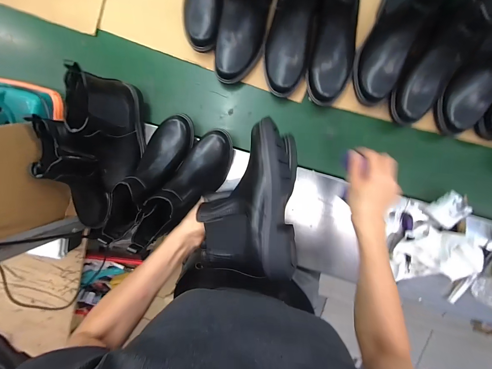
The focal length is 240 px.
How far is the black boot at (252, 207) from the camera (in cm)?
40.4
